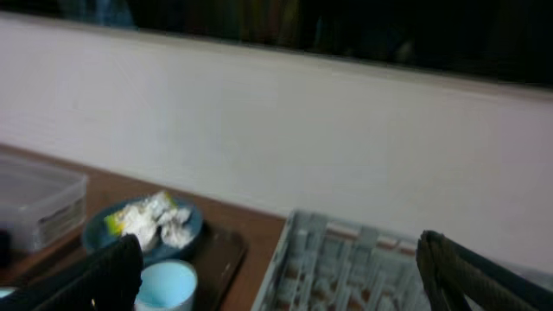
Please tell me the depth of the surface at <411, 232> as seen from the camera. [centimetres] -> The surface at <411, 232> sits 62.4 centimetres from the camera.
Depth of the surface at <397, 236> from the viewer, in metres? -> The surface at <397, 236> sits 0.506 metres from the camera.
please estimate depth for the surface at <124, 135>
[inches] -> The surface at <124, 135> is at a depth of 28.8 inches.
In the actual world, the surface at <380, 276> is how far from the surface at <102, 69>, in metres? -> Measured in 3D, the distance from the surface at <380, 276> to the surface at <102, 69> is 0.776 metres.
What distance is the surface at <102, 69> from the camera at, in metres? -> The estimated depth of the surface at <102, 69> from the camera is 0.689 metres.
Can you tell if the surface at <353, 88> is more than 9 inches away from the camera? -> yes
